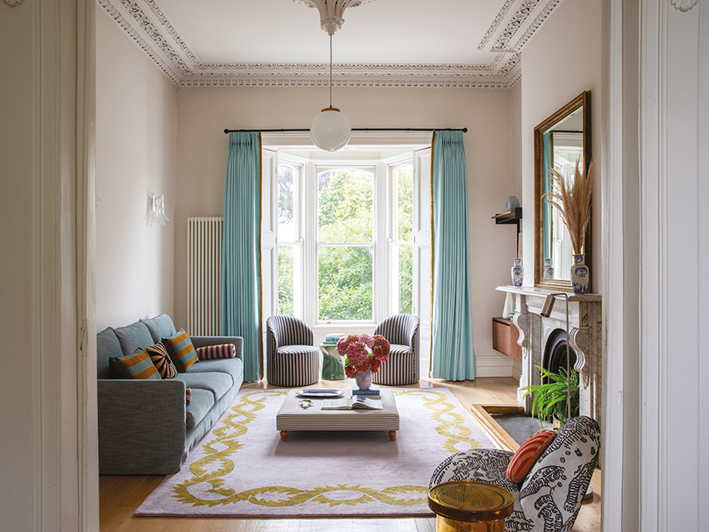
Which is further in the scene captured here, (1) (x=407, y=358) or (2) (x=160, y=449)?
(1) (x=407, y=358)

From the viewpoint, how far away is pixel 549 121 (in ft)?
13.7

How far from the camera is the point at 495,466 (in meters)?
2.51

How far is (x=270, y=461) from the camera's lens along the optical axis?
137 inches

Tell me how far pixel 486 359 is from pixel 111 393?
408 centimetres

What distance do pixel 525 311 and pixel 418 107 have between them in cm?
271

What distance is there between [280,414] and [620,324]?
9.02ft

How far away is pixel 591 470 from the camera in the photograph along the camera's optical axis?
2.10 metres

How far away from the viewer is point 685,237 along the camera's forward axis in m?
1.46

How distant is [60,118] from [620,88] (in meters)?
1.63

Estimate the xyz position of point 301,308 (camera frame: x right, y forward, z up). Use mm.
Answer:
(-680, 6812, -539)

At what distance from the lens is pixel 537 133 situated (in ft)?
14.7

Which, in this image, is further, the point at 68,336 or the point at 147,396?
the point at 147,396

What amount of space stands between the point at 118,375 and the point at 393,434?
1.93 m

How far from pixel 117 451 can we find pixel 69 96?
238cm

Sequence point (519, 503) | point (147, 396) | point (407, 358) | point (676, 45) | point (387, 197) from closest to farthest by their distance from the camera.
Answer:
point (676, 45)
point (519, 503)
point (147, 396)
point (407, 358)
point (387, 197)

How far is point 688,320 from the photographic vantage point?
146 cm

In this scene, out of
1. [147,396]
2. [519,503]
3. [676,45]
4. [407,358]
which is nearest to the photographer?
[676,45]

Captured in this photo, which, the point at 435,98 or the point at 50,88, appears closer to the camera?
the point at 50,88

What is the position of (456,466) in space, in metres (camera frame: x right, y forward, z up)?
(0.48, 2.47, -0.93)

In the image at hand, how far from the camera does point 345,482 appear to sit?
312 centimetres

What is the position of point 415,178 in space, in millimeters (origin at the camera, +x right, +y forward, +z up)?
(722, 6315, 1042)

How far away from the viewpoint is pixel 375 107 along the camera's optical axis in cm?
597
